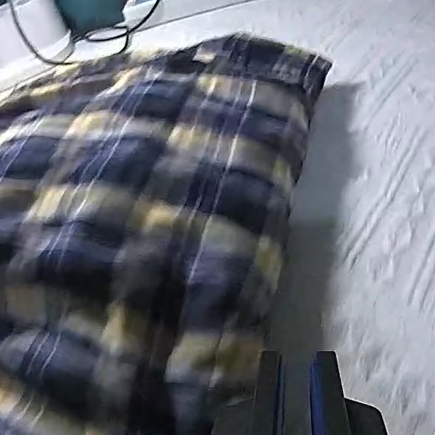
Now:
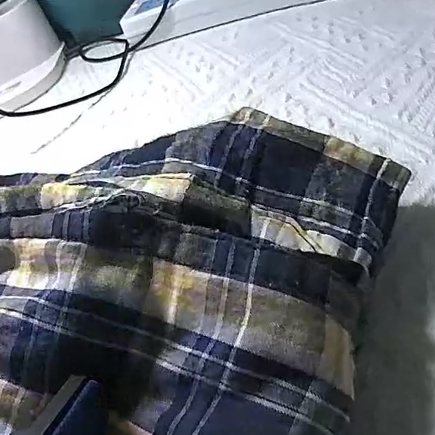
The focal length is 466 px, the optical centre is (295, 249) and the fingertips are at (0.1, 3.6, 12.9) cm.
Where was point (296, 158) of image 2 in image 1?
[269, 51]
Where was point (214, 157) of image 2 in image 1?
[225, 49]
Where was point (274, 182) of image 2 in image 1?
[258, 59]
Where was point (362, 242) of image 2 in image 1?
[306, 80]
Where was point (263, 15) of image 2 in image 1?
[231, 6]
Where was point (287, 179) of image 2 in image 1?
[265, 58]
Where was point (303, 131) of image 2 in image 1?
[271, 42]
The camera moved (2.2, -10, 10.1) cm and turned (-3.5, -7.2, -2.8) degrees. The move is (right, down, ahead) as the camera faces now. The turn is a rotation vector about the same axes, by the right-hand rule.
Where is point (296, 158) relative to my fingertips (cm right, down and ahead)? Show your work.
In image 1: (269, 51)
Lens distortion: too large to triangulate
Depth by eye ≈ 13.8 cm
Right of the camera = (x - centre x) · depth / focal length = (296 - 295) · 13.8 / 466 = 0.0 cm
Down from the camera = (y - centre y) · depth / focal length = (158 - 249) · 13.8 / 466 = -2.7 cm
Offset = (right, down, depth) - fingertips = (0.0, -2.7, 13.8) - (0.1, 3.6, 12.9) = (-0.1, -6.3, 0.9) cm
Is that point where the fingertips would close? no
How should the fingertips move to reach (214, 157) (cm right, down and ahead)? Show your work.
In image 1: (225, 49)
Lens distortion: too large to triangulate
Depth by eye ≈ 13.4 cm
Right of the camera = (x - centre x) · depth / focal length = (214 - 295) · 13.4 / 466 = -2.3 cm
Down from the camera = (y - centre y) · depth / focal length = (157 - 249) · 13.4 / 466 = -2.6 cm
Offset = (right, down, depth) - fingertips = (-2.3, -2.6, 13.4) - (0.1, 3.6, 12.9) = (-2.4, -6.2, 0.5) cm
Is that point where the fingertips would close? no
